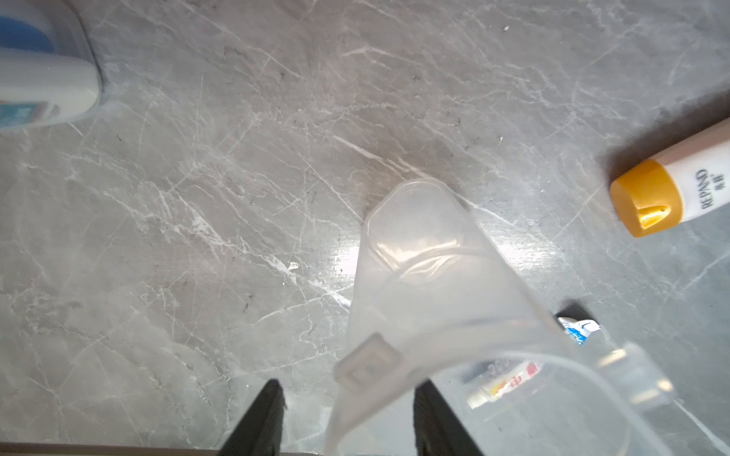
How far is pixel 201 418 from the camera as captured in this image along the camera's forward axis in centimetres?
28.6

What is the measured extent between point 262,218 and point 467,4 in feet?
0.541

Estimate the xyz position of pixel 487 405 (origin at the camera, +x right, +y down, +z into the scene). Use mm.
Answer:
(101, 139, 262)

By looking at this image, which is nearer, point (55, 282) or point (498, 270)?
point (498, 270)

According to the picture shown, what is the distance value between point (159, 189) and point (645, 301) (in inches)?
13.25

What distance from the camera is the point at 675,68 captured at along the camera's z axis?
163 mm

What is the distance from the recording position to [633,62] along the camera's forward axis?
0.533 feet

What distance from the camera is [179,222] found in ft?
0.679

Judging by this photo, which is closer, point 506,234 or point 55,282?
point 506,234

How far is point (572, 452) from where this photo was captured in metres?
0.279

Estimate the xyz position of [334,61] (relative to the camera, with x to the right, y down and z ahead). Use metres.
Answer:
(-0.017, -0.086, 0.166)

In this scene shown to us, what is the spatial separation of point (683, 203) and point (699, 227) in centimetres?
5.1

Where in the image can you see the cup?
(433,281)

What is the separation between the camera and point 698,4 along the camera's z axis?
152 mm

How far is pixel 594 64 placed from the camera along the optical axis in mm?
163

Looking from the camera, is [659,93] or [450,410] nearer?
[450,410]

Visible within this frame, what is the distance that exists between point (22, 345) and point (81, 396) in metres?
0.068

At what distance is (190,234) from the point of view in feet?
0.689
